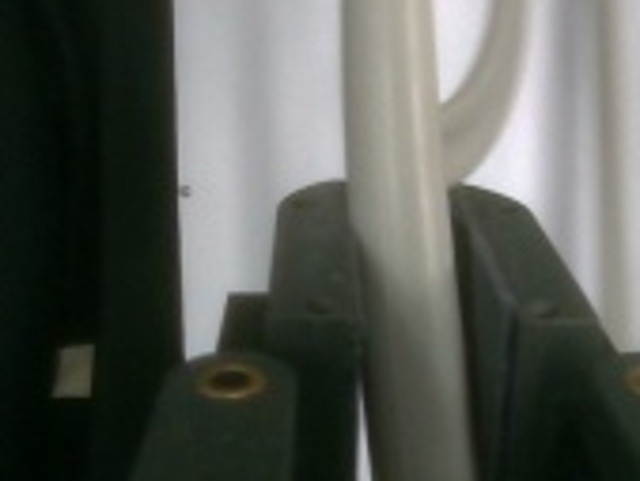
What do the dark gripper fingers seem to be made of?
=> The gripper fingers seem to be made of dark plastic.
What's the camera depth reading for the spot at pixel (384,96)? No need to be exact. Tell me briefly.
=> About 10 cm from the camera.
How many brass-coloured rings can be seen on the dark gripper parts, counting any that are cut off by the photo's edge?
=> There are two brass-coloured rings, one of them cut off at the right edge.
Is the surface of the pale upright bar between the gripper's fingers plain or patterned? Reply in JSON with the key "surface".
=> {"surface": "plain"}
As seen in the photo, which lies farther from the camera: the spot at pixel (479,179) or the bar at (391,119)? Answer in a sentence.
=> The spot at pixel (479,179) is the more distant one.
